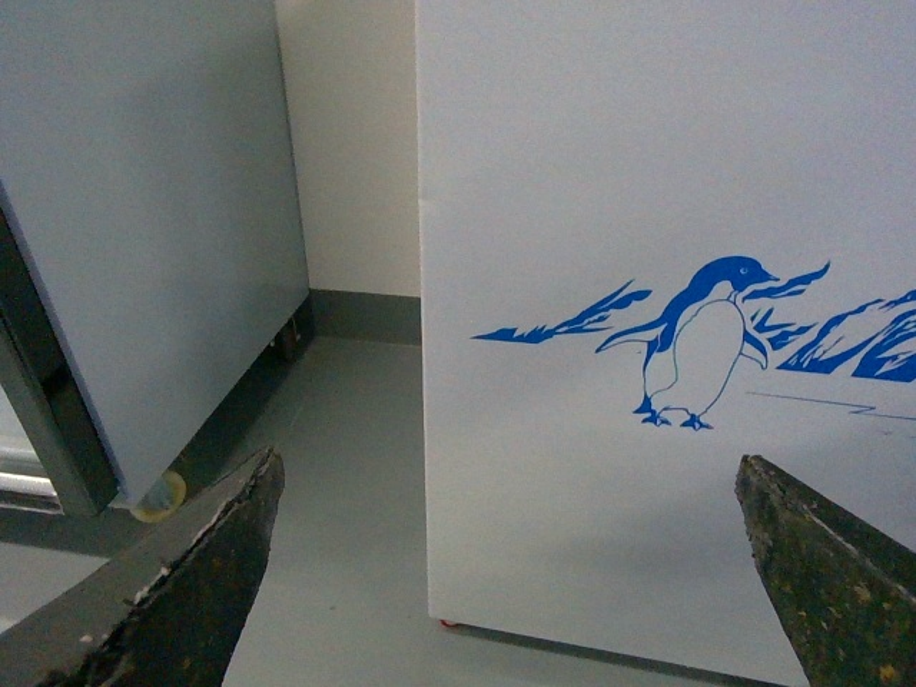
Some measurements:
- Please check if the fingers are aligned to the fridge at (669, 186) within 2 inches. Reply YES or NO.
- NO
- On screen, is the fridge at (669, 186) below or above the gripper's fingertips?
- above
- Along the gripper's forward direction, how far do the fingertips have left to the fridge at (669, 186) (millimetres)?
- 247 millimetres
